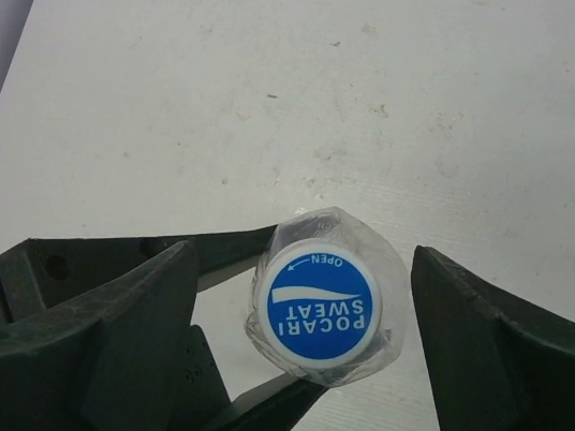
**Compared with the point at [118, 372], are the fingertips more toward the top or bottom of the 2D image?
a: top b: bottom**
a

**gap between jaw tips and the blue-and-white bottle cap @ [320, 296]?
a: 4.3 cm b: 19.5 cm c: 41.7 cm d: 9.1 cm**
a

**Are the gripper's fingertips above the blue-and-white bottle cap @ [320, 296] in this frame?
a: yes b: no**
a

